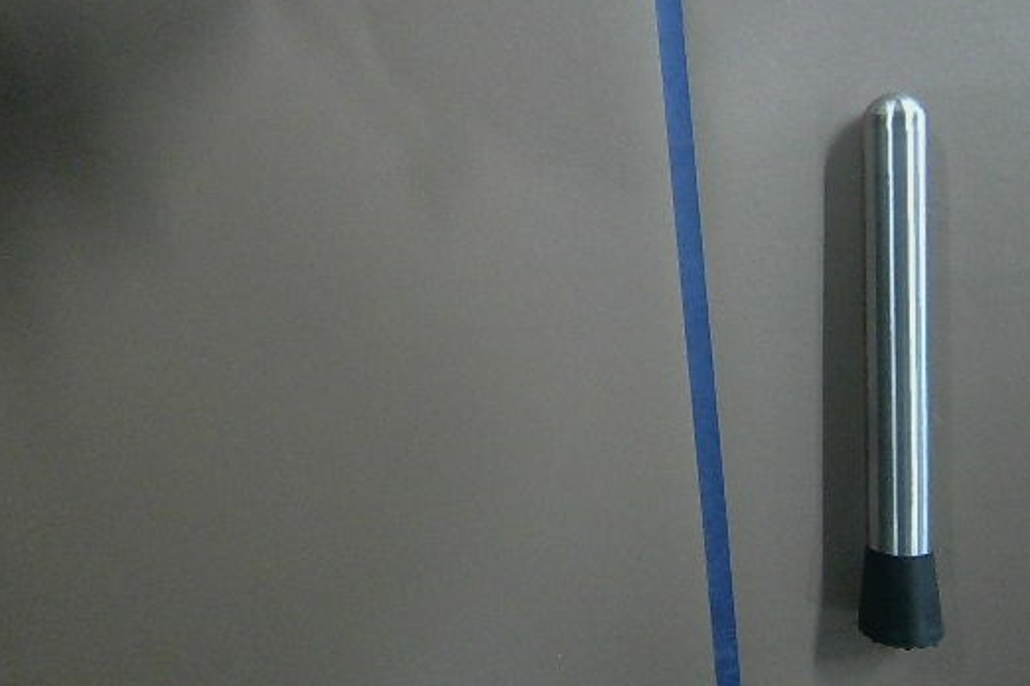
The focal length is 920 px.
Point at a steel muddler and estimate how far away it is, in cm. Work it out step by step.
Position in the image: (894, 381)
Edge pixels: (901, 95), (901, 647)
Span in the image = 647 - 95 = 552 px
Actual span ≈ 20.8 cm
Distance = focal length · actual span / span in the image = 920 · 20.8 / 552 = 34.7 cm
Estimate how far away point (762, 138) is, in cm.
35.4
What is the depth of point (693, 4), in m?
0.348
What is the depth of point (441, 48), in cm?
34.6
